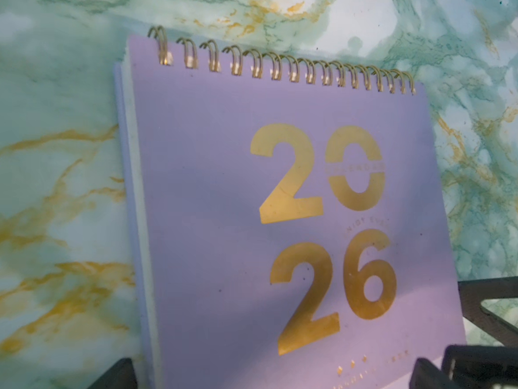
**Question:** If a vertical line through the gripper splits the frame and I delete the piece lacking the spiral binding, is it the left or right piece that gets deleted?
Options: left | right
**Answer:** left

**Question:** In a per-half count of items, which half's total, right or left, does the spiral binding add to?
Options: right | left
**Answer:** right

